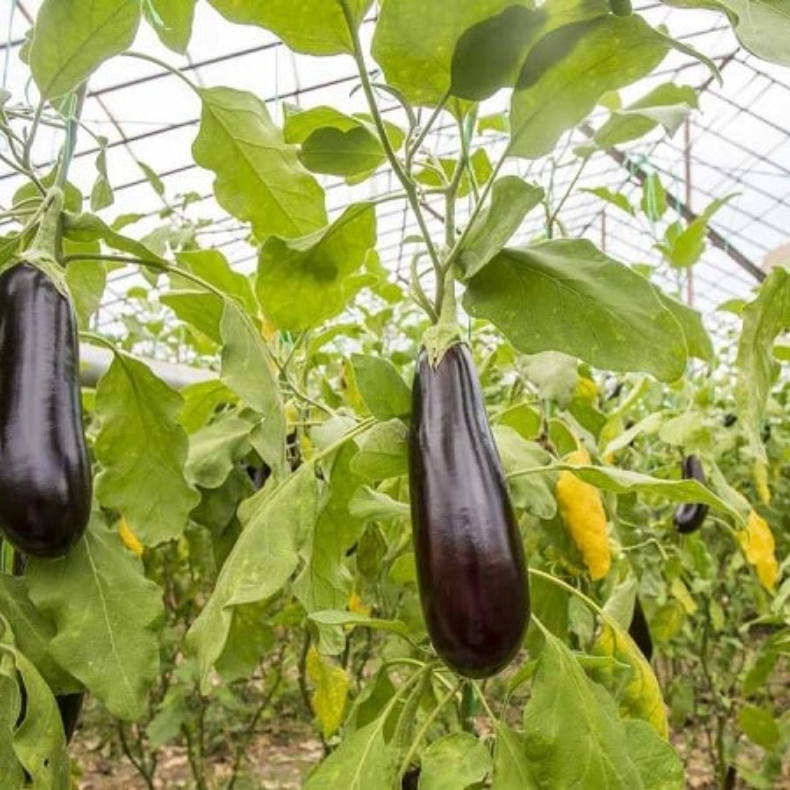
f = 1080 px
<question>Looking at the picture, what's the actual width of the wilted yellow leaf near <327, 690>?</question>
<answer>1.6in</answer>
<question>Length of the eggplant near <464, 524>?</question>
<answer>7.3in</answer>
<question>which is nearer, the wilted yellow leaf near <327, 690> or the eggplant near <464, 524></question>
<answer>the eggplant</answer>
<question>distance the green leaf near <578, 308> and the eggplant near <464, 524></question>
<answer>7.0in</answer>
